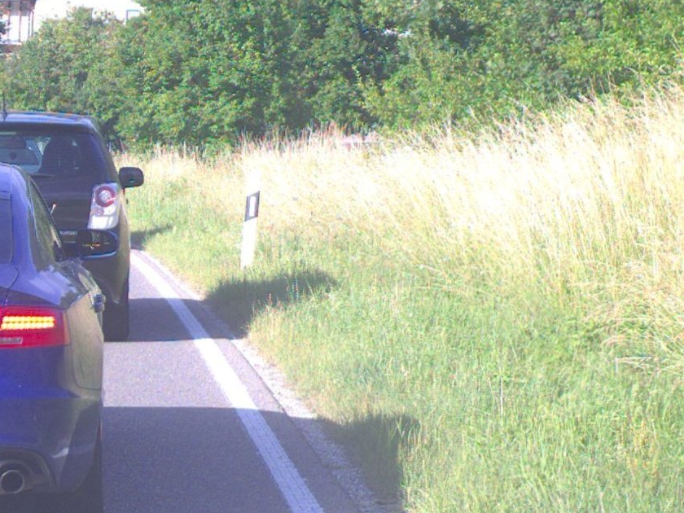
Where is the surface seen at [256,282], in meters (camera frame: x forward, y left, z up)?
(23.40, 0.72, -0.21)

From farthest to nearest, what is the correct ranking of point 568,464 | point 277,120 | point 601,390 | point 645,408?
point 277,120
point 601,390
point 645,408
point 568,464

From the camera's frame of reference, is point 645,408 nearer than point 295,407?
Yes

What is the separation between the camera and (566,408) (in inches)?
500

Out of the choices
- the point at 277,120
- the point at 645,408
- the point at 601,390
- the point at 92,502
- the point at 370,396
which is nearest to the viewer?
the point at 92,502

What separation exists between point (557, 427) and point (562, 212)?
32.5 ft

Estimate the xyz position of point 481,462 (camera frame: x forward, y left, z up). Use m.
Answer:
(11.54, -0.57, -0.84)

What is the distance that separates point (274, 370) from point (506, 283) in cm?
427

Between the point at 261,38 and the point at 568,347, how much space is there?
50627mm

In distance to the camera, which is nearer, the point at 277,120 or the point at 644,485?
the point at 644,485

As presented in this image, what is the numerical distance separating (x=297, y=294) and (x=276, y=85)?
151 feet

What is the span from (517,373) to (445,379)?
59 cm

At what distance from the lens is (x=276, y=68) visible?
66.9 metres

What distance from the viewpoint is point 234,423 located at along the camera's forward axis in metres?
14.4

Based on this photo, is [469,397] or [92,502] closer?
[92,502]

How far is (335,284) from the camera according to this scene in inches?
863

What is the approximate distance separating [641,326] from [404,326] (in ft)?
6.15

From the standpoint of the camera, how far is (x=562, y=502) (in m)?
10.2

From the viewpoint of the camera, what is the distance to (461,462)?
11.7 m

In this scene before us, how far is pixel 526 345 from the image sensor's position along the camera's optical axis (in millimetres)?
16928

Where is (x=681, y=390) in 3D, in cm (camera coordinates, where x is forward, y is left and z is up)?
(1297, -156, -61)

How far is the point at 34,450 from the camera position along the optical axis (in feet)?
30.7

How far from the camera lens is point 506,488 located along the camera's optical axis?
10.7 metres
